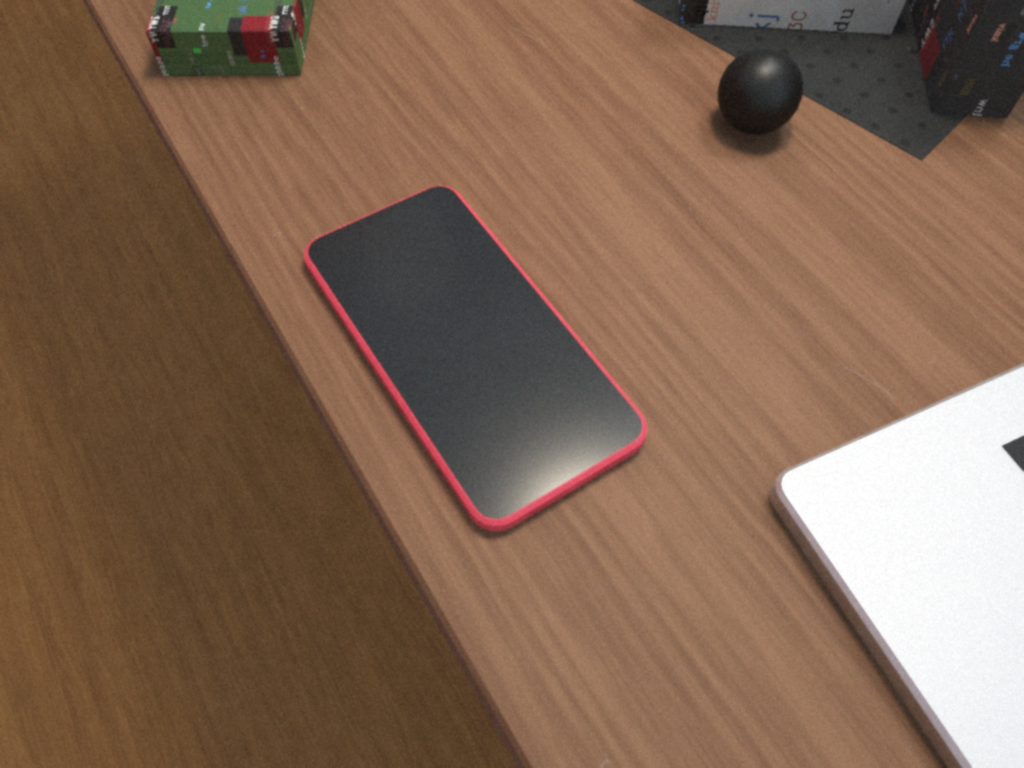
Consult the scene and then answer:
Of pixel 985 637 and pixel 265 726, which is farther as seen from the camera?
pixel 265 726

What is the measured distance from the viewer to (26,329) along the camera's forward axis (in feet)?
4.292

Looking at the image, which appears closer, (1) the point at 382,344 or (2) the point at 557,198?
(1) the point at 382,344

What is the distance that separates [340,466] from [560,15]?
832mm

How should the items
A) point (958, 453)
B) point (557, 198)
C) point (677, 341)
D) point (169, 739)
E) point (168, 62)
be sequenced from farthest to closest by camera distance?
point (169, 739) → point (168, 62) → point (557, 198) → point (677, 341) → point (958, 453)

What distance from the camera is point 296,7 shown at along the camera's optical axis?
1.414ft

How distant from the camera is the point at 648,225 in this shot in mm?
387

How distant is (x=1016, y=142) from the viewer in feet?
1.368

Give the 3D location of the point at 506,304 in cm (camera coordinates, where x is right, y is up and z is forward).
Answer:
(-0.2, 3.3, 35.2)

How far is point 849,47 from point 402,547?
14.21 inches

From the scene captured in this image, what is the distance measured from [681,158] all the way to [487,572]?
228mm

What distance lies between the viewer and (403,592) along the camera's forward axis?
1.091 m

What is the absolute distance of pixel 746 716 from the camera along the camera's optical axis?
27.4cm

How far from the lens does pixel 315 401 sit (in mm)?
339

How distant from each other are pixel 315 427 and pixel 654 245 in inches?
36.13

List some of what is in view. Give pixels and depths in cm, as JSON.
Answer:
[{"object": "phone", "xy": [474, 356], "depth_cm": 33.8}]

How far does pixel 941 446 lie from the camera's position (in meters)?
0.314

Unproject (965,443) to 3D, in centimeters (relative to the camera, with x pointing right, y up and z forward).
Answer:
(17.0, -2.2, 31.4)
